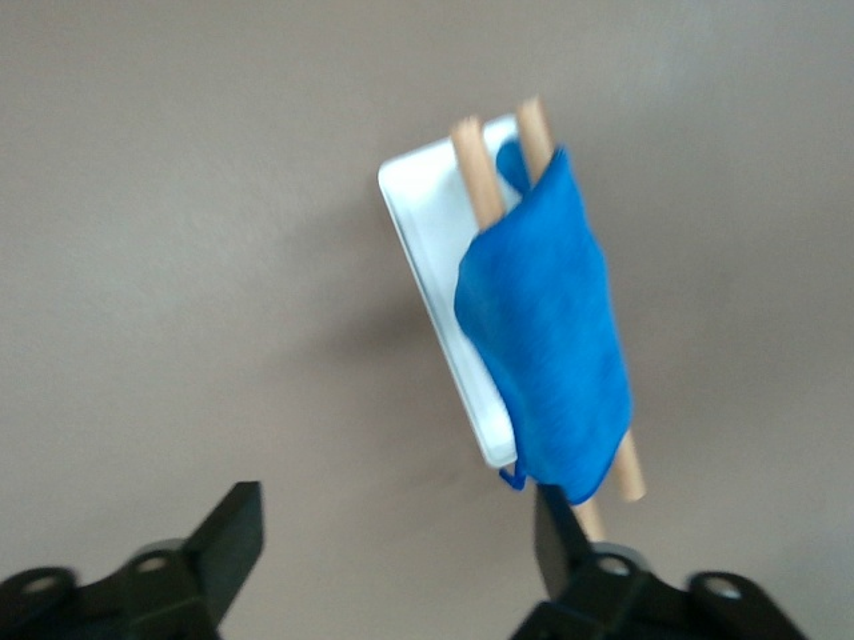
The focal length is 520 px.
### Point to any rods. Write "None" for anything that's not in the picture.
(467,154)

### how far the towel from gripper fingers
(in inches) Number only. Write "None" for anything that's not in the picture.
4.7

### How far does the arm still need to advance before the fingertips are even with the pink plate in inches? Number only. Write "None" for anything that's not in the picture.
None

